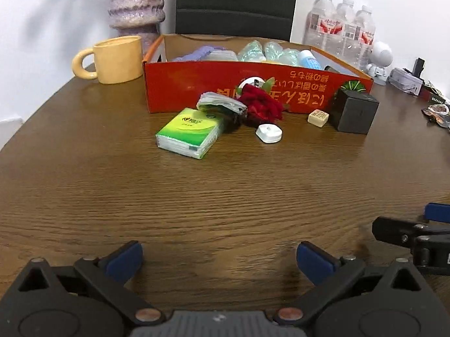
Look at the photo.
Edge to edge, the green tissue pack spans 5.4 cm.
Between the orange box and the green tissue pack, the object deeper in the scene is the orange box.
